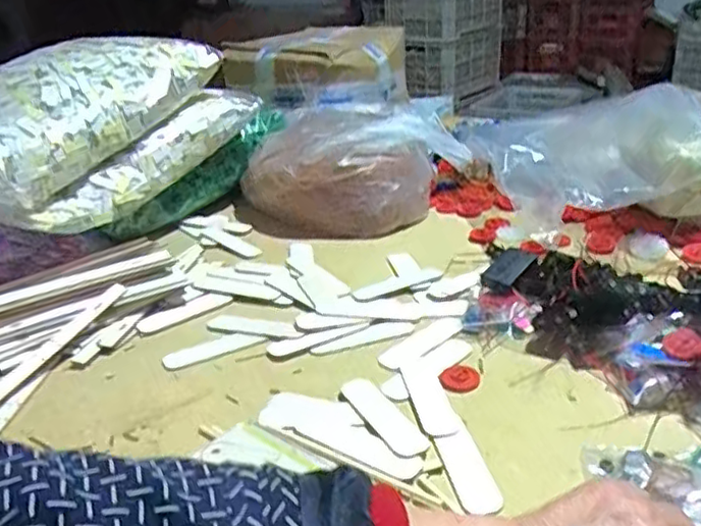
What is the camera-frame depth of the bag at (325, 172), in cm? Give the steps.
Opposite edges: (241, 177), (433, 177)
Real span across the view ≈ 26.1 cm
Span in the image = 433 - 241 = 192 px
Focal length ≈ 670 px
Depth = focal length · real span / span in the image = 670 · 26.1 / 192 = 91.1 cm
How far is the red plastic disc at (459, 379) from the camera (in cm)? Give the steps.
Opposite edges: (438, 378), (481, 378)
Real span across the view ≈ 3.6 cm
Span in the image = 481 - 438 = 43 px
Depth = focal length · real span / span in the image = 670 · 3.6 / 43 = 56.1 cm
